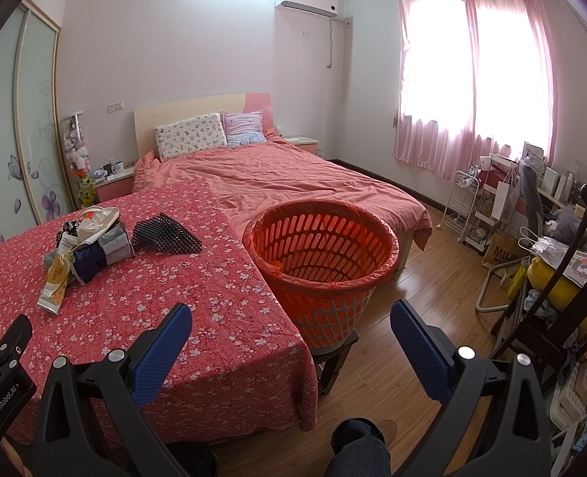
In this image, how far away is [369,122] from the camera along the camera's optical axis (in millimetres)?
2619

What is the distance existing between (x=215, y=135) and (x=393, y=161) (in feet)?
6.449

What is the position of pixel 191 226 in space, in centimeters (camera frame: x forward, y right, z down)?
(41.1, -18.7, -2.2)

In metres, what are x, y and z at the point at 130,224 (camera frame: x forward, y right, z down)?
(0.414, -0.337, -0.027)

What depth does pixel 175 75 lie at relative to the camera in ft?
5.725

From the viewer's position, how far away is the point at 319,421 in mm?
670

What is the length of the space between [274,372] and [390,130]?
111.80 inches

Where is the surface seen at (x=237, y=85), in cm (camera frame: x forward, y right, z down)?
(213.6, -59.6, -163.0)

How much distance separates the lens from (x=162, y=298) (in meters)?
0.264

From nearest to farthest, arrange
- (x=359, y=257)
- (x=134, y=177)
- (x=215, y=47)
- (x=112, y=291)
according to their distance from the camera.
(x=112, y=291) < (x=359, y=257) < (x=134, y=177) < (x=215, y=47)

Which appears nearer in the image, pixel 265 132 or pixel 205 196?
pixel 205 196

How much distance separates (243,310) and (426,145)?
2513mm

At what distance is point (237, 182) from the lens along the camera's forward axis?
1.336 m

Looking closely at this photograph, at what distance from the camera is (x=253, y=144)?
214.9 cm

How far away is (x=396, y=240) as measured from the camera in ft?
1.299

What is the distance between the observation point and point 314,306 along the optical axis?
1.090ft

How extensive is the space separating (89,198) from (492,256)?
349.2 centimetres

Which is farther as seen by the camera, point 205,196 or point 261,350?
point 205,196

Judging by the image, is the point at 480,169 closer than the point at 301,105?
Yes

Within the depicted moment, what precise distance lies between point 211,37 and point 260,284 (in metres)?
2.645

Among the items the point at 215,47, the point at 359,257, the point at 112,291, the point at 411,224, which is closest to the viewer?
the point at 112,291

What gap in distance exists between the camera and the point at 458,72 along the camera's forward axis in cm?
140.0

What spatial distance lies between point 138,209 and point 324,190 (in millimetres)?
968
